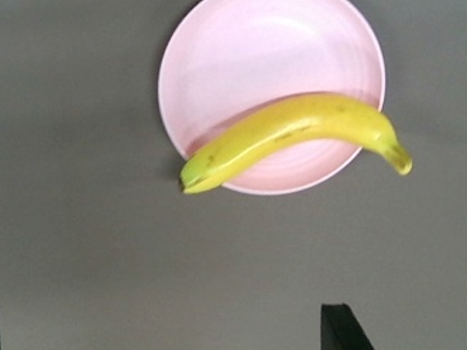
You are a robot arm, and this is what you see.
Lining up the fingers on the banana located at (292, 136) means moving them 10cm to the right and 1cm up.
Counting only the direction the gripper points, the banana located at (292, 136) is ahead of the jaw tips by 30cm.
